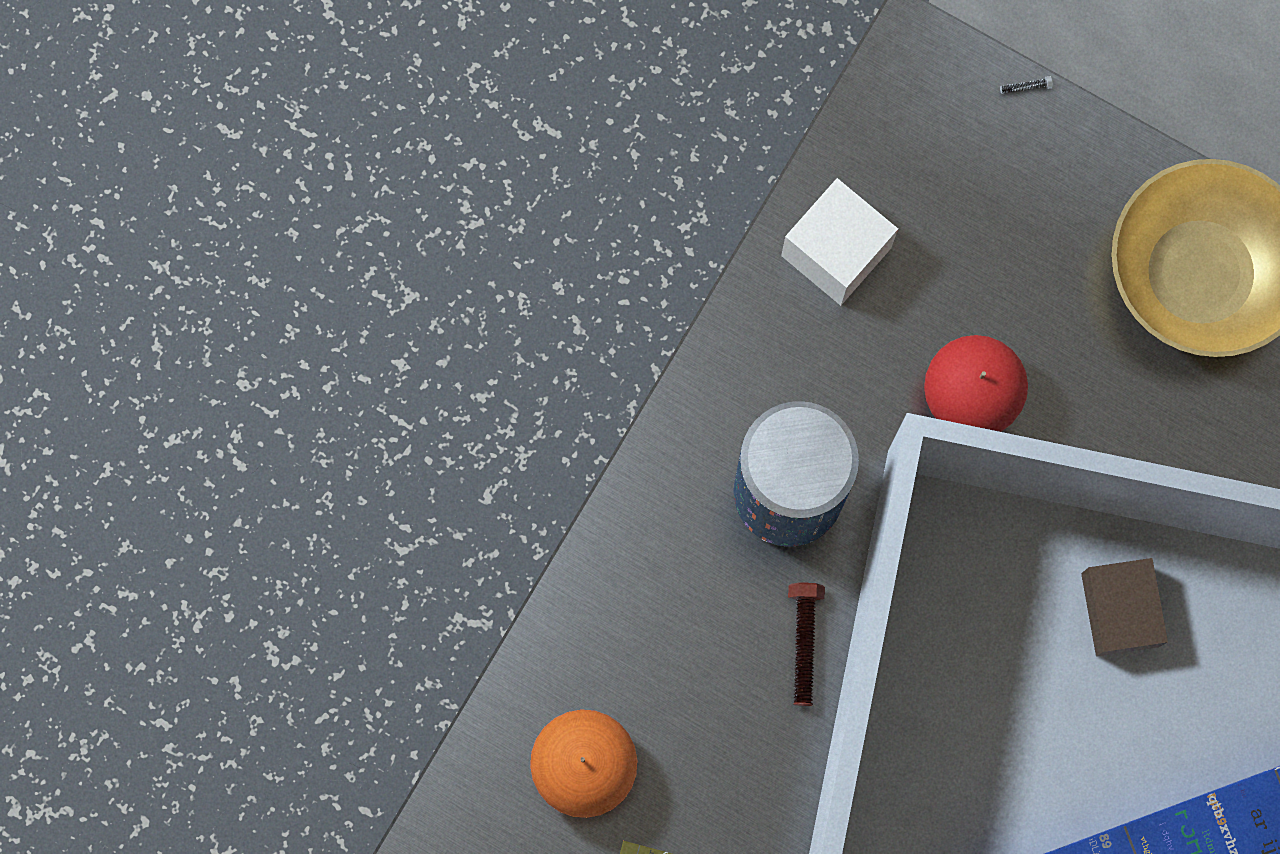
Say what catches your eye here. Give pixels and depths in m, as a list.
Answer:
- bolt (1028, 85): 1.710 m
- can (795, 473): 1.548 m

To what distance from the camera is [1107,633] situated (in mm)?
1623

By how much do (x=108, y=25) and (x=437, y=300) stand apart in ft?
1.250

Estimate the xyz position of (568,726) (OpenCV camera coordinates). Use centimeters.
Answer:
(-4.1, 17.1, 159.4)

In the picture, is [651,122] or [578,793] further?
[651,122]

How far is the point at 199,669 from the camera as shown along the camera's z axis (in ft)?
7.645

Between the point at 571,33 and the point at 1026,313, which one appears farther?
the point at 571,33

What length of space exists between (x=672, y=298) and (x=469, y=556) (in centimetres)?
28.1

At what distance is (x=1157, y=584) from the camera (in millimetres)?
1656

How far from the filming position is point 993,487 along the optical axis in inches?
65.32

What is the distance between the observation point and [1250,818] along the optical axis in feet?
5.269

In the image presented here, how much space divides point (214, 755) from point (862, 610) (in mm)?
884

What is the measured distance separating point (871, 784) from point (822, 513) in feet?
0.612

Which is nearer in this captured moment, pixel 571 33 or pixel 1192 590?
pixel 1192 590

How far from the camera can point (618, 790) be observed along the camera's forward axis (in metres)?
1.592

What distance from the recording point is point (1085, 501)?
164.2cm

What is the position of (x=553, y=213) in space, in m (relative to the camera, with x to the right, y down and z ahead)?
(-0.075, -0.184, 2.402)

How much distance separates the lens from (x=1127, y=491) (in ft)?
5.204
